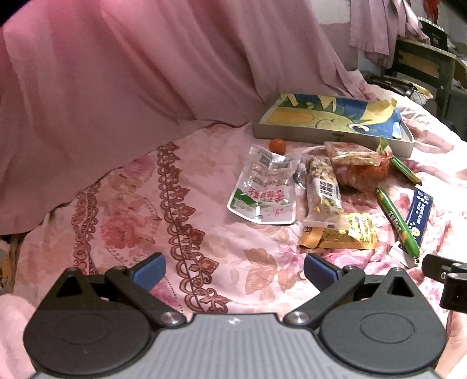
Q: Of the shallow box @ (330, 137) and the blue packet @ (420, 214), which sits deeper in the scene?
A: The shallow box, it's more distant.
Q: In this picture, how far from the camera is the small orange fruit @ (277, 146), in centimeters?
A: I'd estimate 39.2cm.
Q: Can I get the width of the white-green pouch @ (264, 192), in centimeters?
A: My estimate is 8.9cm.
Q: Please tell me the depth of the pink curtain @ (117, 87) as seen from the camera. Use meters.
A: Estimated at 0.429m.
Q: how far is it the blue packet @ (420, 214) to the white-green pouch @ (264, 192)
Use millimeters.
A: Just about 265mm.
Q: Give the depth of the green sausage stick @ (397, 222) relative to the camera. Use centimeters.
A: 24.6cm.
